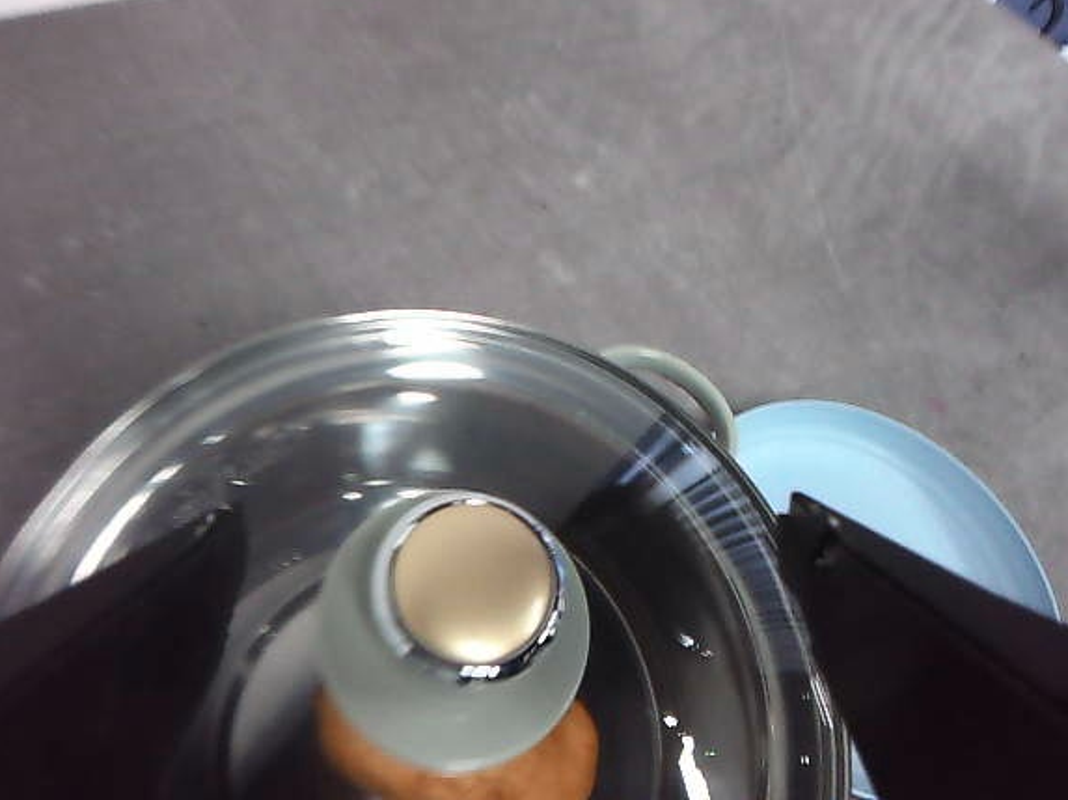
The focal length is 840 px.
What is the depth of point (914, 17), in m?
0.791
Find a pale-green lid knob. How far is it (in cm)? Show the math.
Pixel: (455, 623)
Endpoints: (321, 631), (588, 631)
Apparent size = 588 - 321 = 267 px
True size ~ 6.6 cm
Depth = focal length * true size / apparent size = 840 * 6.6 / 267 = 20.8 cm
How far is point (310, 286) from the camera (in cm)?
48.4
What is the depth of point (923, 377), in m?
0.533
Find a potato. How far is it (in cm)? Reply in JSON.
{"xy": [547, 765], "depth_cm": 26.2}
